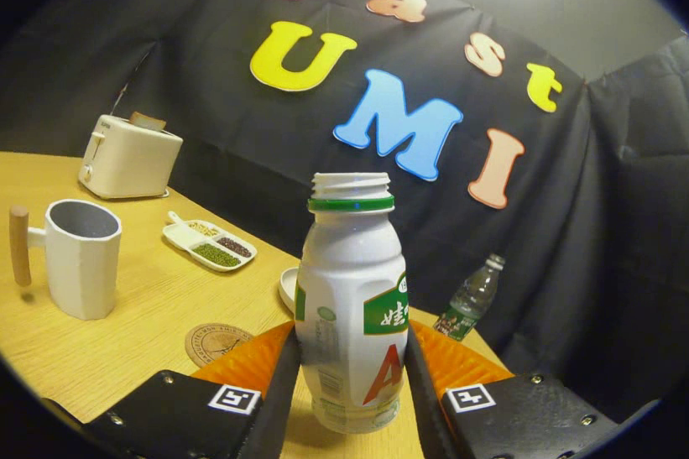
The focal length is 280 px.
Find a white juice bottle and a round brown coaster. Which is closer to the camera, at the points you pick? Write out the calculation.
White juice bottle: at (351, 300), depth ≈ 10.0 cm
Round brown coaster: at (212, 338), depth ≈ 21.7 cm
Comparison: 10.0 < 21.7
Answer: white juice bottle
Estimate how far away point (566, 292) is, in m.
0.66
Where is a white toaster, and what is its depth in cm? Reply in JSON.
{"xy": [131, 153], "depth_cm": 38.0}
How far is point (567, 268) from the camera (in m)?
0.69
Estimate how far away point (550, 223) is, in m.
0.74
